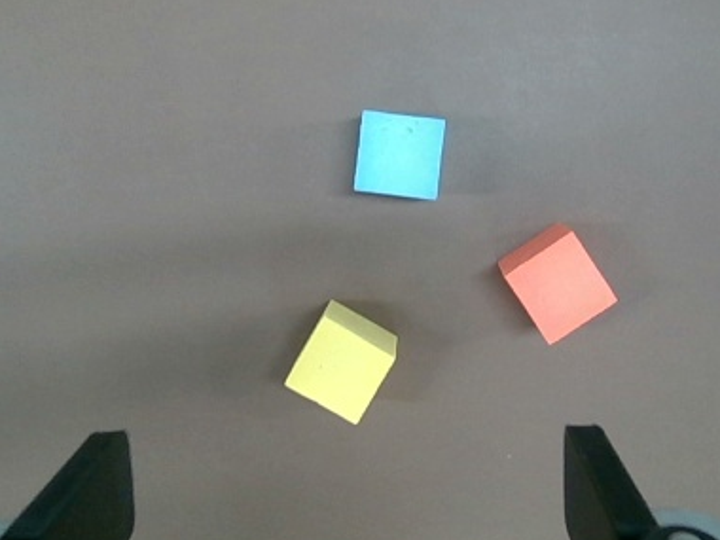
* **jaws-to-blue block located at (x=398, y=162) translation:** right 16 mm / up 25 mm / forward 376 mm
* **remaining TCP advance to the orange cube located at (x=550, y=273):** 374 mm
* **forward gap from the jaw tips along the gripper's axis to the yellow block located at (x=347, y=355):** 365 mm
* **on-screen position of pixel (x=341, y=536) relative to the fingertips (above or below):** below
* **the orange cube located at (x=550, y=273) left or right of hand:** right
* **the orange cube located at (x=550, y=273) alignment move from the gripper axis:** right 128 mm / down 58 mm
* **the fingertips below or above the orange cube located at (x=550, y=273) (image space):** below
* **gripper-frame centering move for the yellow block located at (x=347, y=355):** left 22 mm / down 117 mm
